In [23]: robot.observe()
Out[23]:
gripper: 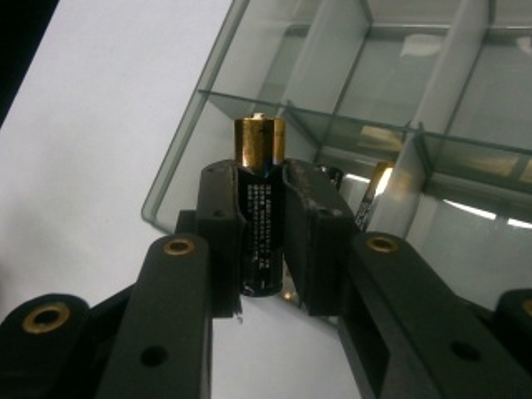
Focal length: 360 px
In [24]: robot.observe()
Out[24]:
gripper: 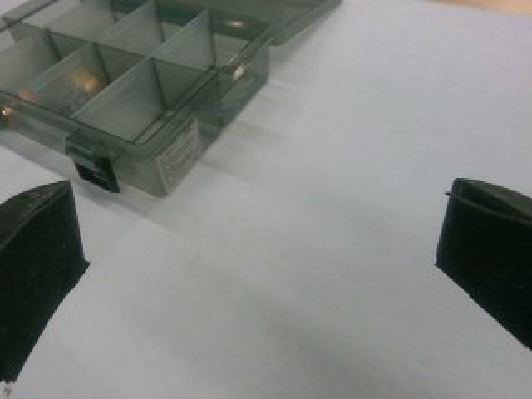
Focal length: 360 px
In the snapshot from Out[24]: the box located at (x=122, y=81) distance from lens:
0.194 m
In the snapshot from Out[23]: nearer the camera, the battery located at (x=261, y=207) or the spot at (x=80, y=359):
the spot at (x=80, y=359)
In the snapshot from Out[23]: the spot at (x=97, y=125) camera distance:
0.269 m
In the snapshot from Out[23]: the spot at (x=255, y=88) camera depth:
0.194 m
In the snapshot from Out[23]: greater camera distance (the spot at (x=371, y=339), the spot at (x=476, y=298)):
the spot at (x=476, y=298)
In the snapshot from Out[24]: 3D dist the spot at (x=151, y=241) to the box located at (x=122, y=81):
0.091 m
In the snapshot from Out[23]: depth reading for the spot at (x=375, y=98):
0.167 m
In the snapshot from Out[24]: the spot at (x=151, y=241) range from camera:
0.177 m
